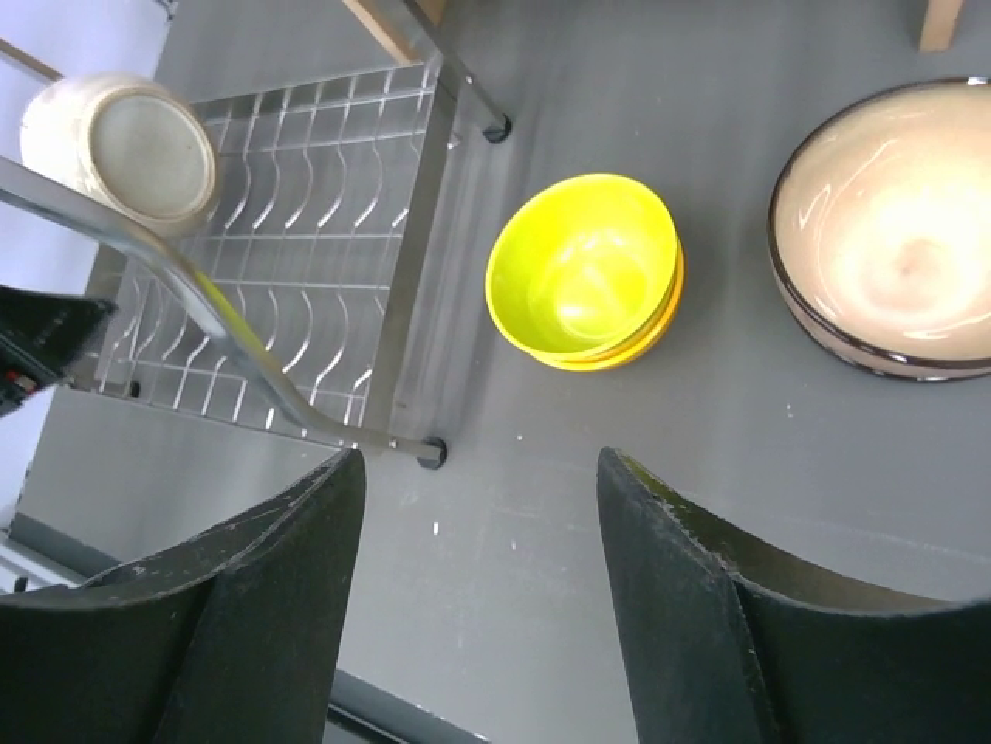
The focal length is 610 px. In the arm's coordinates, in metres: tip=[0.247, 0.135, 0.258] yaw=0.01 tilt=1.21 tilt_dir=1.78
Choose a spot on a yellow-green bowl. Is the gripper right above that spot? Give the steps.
Yellow-green bowl: at (579, 275)
Where the gripper would land: (670, 516)
Error right in the picture ≈ -0.040 m
Error up in the picture ≈ 0.151 m
Picture right, in the arm's axes = (cos(yaw), sin(yaw)) = (cos(0.01), sin(0.01)) = (1.000, 0.010)
Picture up, in the arm's axes = (-sin(yaw), cos(yaw)) = (-0.010, 1.000)
Move = error right × picture right + error up × picture up = -0.040 × (1.000, 0.010) + 0.151 × (-0.010, 1.000) = (-0.042, 0.151) m
Target = tip + move = (0.247, 0.135) + (-0.042, 0.151) = (0.205, 0.286) m
Distance to move = √((-0.042)² + 0.151²) = 0.157 m
Lined up (within 0.02 m)? 0.157 ≥ 0.02, so no
